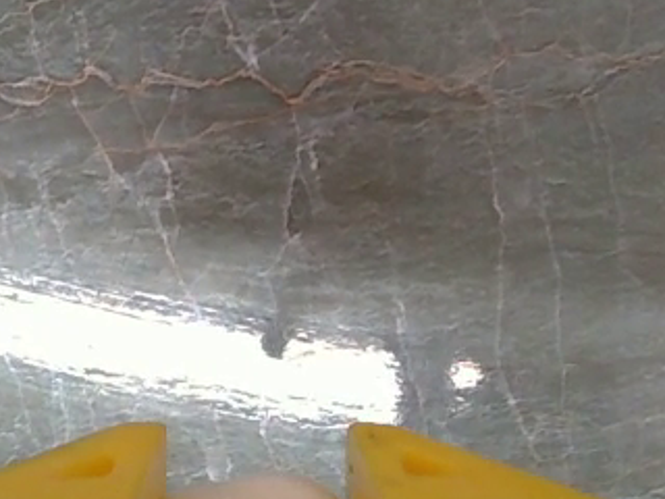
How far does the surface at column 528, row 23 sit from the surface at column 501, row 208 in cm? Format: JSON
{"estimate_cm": 3.0}

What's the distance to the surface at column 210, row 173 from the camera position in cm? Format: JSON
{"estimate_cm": 13.2}

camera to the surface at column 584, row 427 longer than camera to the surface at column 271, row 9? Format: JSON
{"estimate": true}

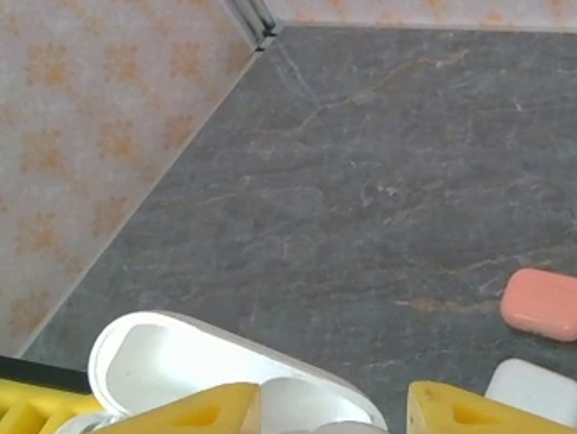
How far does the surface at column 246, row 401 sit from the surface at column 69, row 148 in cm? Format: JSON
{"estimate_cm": 73.7}

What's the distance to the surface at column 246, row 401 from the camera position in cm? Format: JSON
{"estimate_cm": 8.6}

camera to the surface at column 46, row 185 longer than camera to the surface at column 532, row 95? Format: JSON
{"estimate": true}

